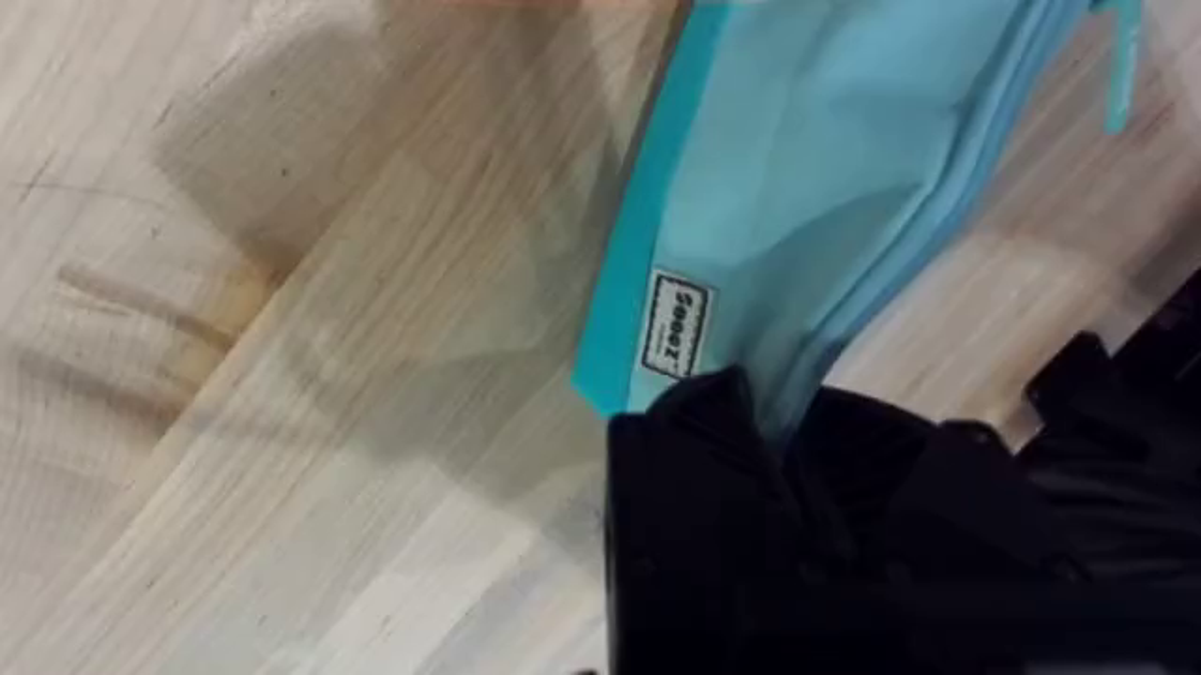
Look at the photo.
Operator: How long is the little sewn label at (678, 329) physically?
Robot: 3.0 centimeters
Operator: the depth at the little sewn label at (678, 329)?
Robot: 21.0 centimeters
